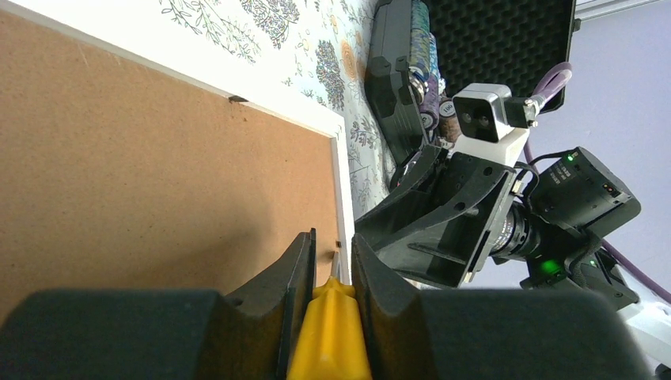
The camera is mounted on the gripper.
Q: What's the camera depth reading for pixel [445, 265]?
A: 10 inches.
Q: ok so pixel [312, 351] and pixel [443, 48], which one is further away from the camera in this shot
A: Pixel [443, 48].
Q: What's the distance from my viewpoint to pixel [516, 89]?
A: 24 inches.
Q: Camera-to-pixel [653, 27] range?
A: 26 inches.
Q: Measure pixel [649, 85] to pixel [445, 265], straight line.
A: 29 inches.
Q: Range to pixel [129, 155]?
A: 4 inches.
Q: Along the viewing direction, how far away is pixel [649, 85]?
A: 26 inches.
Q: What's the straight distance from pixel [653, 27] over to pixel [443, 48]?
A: 19 inches.
